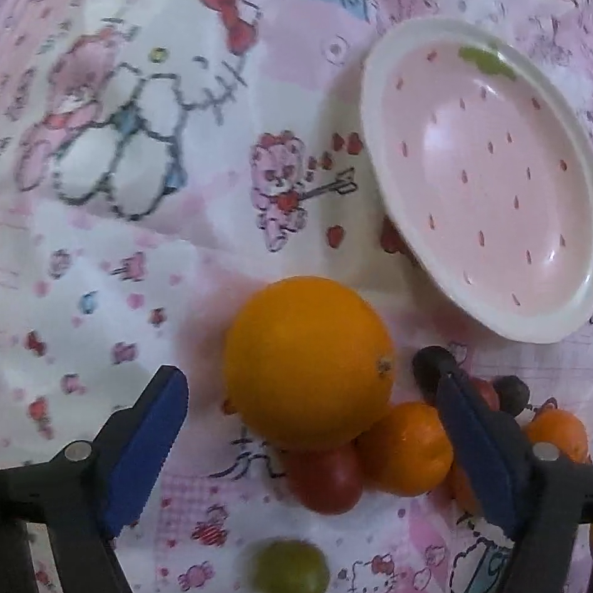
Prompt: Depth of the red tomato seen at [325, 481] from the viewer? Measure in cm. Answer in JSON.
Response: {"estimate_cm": 13.3}

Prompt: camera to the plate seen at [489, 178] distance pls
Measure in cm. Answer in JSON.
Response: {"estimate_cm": 21.0}

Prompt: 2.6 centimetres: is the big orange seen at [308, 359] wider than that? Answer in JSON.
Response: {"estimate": true}

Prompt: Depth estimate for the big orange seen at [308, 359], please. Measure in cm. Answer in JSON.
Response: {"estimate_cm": 11.4}

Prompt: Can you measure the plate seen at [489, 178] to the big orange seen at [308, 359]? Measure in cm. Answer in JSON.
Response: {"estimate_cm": 16.6}

